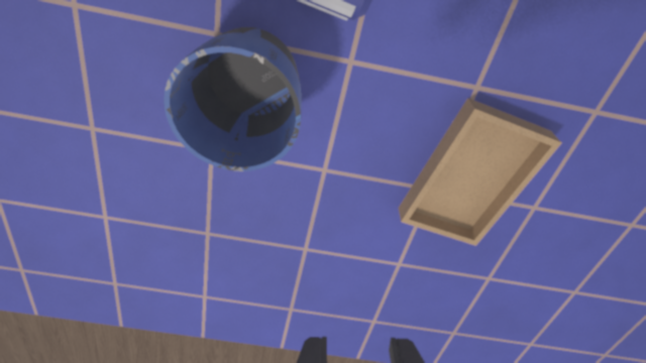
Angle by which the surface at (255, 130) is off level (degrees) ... 82
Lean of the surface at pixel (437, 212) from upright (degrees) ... 89
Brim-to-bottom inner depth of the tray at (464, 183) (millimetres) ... 9
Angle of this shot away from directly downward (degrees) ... 35
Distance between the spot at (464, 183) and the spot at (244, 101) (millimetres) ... 117
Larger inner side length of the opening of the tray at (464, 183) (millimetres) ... 63
